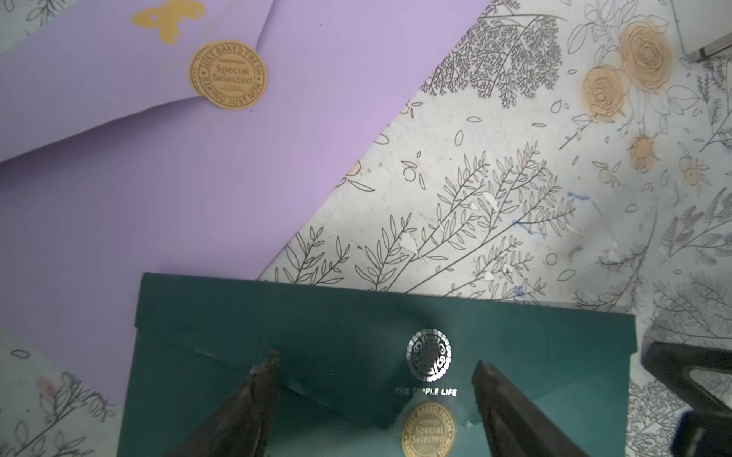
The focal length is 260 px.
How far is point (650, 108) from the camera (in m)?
0.144
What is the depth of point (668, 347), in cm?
13.4
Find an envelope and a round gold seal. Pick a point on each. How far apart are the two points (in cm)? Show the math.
Envelope: at (209, 324), depth ≈ 9.4 cm
Round gold seal: at (428, 433), depth ≈ 10.9 cm
Offset across the image ≈ 9.6 cm
Depth offset = 10.9 − 9.4 = 1.5 cm
Total distance = √(offset across the image² + depth offset²) = √(9.6² + 1.5²) = 9.7 cm
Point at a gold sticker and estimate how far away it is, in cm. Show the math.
Location: (227, 65)
Edge pixels: (211, 101), (248, 46)
Size in pixels = √((248 − 211)² + (101 − 46)²) = 66 px
True size ≈ 2.6 cm
Depth = focal length × true size ÷ size in pixels = 260 × 2.6 ÷ 66 = 10.2 cm
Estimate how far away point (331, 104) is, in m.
0.109
